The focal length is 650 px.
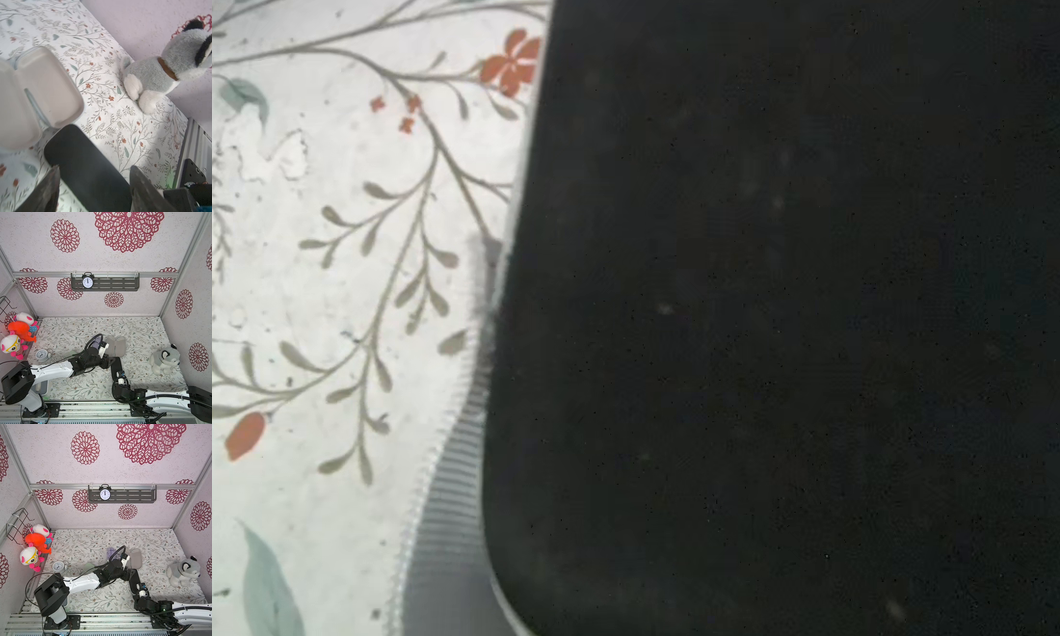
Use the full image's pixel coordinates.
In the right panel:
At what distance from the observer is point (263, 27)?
163 mm

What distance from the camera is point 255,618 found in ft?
0.386

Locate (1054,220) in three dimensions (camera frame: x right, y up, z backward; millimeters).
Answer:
(58, 12, -93)

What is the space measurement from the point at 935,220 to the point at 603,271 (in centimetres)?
4.5

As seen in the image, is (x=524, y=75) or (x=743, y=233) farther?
(x=524, y=75)

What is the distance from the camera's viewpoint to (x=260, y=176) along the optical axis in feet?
0.487

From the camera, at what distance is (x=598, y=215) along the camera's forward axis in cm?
9.6

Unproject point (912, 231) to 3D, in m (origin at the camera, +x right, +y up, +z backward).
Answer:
(0.037, 0.011, -0.089)

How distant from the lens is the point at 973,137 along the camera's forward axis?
9.4 cm

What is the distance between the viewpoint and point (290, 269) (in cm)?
13.8

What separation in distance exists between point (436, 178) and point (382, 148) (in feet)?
0.056

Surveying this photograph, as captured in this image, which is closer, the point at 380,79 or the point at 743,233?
the point at 743,233

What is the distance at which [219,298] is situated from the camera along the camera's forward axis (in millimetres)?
141

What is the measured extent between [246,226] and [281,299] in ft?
0.073

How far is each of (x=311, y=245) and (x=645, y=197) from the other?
0.279 ft

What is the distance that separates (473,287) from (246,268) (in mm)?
59

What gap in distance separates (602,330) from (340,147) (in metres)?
0.091

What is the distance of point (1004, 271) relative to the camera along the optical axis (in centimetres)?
9.0

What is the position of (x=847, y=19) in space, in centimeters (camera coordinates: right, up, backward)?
(3.0, 4.0, -9.6)

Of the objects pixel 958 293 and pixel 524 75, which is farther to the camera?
pixel 524 75

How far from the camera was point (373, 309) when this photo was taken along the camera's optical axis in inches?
5.12
